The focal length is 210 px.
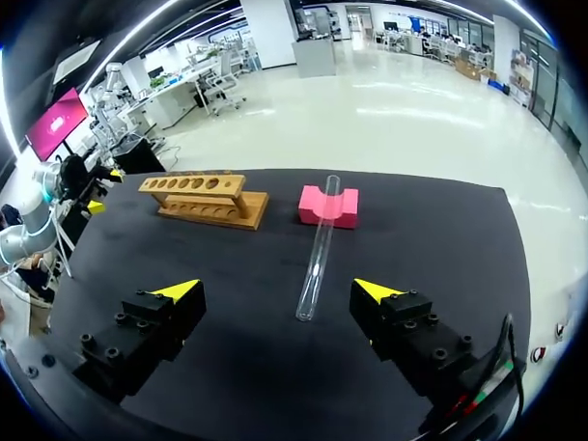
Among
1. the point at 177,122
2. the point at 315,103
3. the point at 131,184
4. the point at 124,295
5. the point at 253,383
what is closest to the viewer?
the point at 253,383

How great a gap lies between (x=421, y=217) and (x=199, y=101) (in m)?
4.168

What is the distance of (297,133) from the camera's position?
1937mm

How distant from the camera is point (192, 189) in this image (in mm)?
269

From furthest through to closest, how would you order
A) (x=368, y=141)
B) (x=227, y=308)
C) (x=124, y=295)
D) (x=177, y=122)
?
1. (x=177, y=122)
2. (x=368, y=141)
3. (x=124, y=295)
4. (x=227, y=308)

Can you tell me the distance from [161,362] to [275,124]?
7.642 feet

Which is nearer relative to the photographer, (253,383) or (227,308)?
(253,383)

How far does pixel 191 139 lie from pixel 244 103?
1040 millimetres

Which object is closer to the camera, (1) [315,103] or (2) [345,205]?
(2) [345,205]

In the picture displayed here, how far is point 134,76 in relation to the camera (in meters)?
3.489

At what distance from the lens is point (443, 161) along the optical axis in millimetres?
1391

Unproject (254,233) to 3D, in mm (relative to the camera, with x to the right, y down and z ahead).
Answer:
(-60, 19, 308)

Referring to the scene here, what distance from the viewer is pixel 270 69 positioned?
3.984 meters

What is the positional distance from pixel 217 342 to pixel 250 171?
1.040 ft

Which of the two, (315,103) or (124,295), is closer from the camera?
(124,295)

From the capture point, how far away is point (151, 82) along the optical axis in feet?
8.813

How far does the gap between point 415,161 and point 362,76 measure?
241.9 cm

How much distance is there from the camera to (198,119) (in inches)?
111.34

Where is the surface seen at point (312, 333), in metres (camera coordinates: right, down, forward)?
(0.023, 0.132, 0.211)

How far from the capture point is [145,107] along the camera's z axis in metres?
2.663

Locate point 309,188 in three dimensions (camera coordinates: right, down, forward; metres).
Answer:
(0.022, -0.045, 0.287)

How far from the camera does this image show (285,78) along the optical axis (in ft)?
10.713

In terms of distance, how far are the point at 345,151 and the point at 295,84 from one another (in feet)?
7.151
